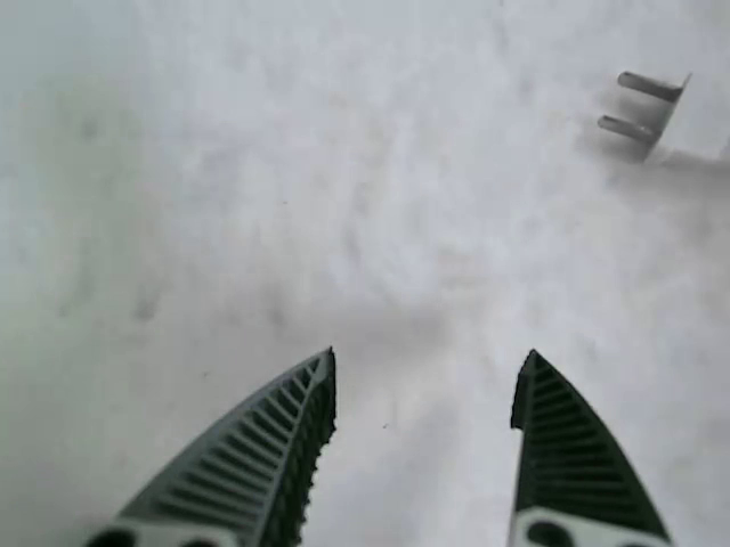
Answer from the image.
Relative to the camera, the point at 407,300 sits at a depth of 13.5 centimeters.
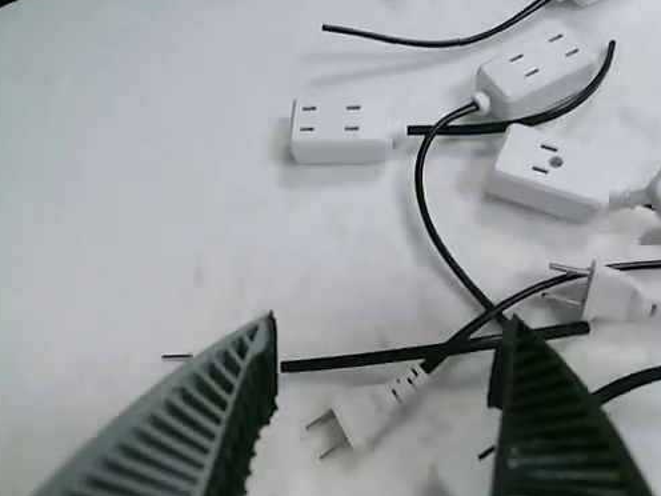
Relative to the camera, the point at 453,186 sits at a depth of 25.4 centimeters.
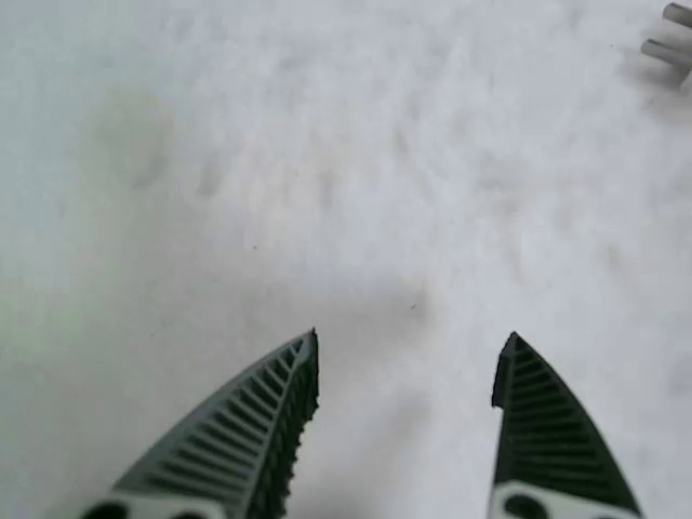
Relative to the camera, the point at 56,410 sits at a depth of 15.4 centimeters.
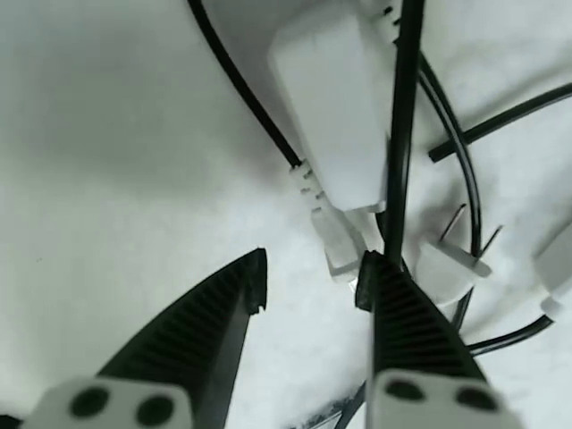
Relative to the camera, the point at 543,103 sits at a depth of 12.1 centimeters.
